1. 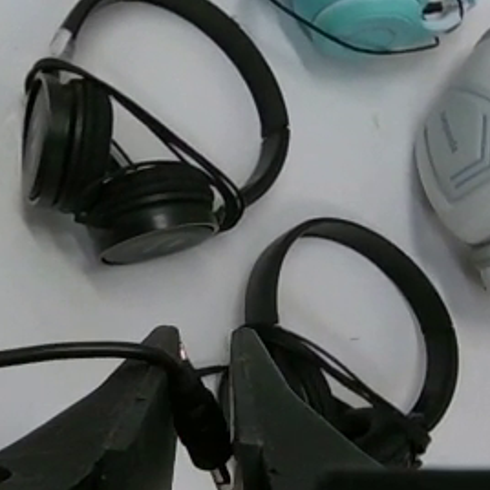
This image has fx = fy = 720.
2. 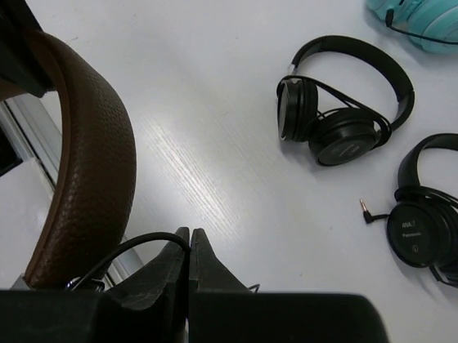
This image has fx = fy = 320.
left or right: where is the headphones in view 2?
right
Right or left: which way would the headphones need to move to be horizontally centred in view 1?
right
